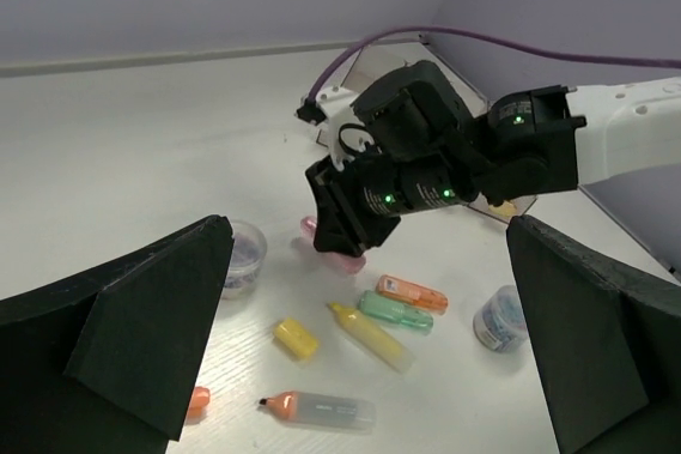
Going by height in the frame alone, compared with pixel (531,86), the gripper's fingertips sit lower.
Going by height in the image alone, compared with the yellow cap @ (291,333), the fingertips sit higher.
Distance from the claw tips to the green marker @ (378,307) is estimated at 37.0 cm.
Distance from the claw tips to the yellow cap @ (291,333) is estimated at 32.8 cm.
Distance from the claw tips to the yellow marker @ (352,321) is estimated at 35.2 cm.
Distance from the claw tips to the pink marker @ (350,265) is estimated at 38.4 cm.
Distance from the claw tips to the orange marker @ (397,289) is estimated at 38.8 cm.
